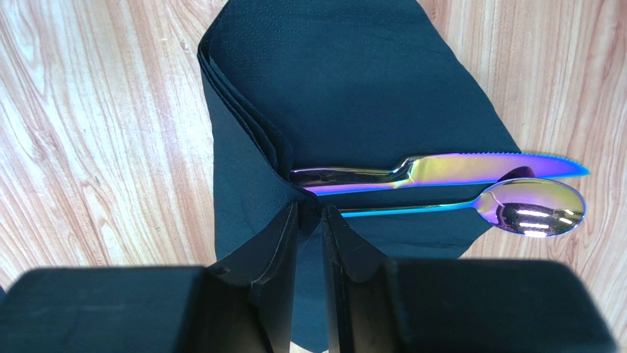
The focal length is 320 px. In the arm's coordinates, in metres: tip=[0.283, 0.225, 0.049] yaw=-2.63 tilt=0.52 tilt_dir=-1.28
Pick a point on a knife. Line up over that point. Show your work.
Knife: pixel (456, 169)
Going straight down, the gripper lands at: (306, 205)
Offset right in the image ≈ 0.089 m
Offset up in the image ≈ 0.006 m
Image right, in the arm's axes = (cos(yaw), sin(yaw)) = (cos(-2.63), sin(-2.63)) = (-0.872, -0.490)
Image up, in the arm's axes = (-sin(yaw), cos(yaw)) = (0.490, -0.872)
Move = offset right × image right + offset up × image up = 0.089 × (-0.872, -0.490) + 0.006 × (0.490, -0.872) = (-0.075, -0.049) m
Goal = tip + move = (0.283, 0.225) + (-0.075, -0.049) = (0.208, 0.176) m
Length of the move = √((-0.075)² + (-0.049)²) = 0.090 m
Lined up before the move (within 0.02 m)? 0.090 ≥ 0.02, so no
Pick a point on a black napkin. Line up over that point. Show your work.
Black napkin: pixel (353, 88)
Going straight down, the gripper lands at: (306, 205)
Offset right in the image ≈ 0.027 m
Offset up in the image ≈ 0.052 m
Image right, in the arm's axes = (cos(yaw), sin(yaw)) = (cos(-2.63), sin(-2.63)) = (-0.872, -0.490)
Image up, in the arm's axes = (-sin(yaw), cos(yaw)) = (0.490, -0.872)
Move = offset right × image right + offset up × image up = 0.027 × (-0.872, -0.490) + 0.052 × (0.490, -0.872) = (0.002, -0.059) m
Goal = tip + move = (0.283, 0.225) + (0.002, -0.059) = (0.285, 0.166) m
Length of the move = √(0.002² + (-0.059)²) = 0.059 m
Lined up before the move (within 0.02 m)? 0.059 ≥ 0.02, so no
